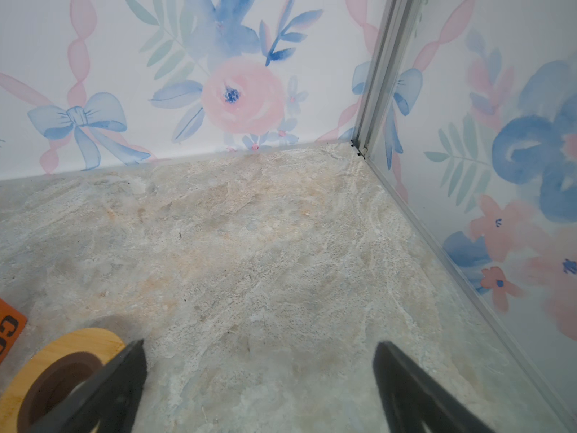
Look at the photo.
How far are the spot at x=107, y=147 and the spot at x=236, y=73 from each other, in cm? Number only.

26.2

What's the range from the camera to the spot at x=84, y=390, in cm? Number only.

6.3

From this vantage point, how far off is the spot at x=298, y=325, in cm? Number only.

25.2

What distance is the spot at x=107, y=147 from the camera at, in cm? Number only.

40.4

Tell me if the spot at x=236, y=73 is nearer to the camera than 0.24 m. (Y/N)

N

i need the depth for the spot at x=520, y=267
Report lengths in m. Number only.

0.290

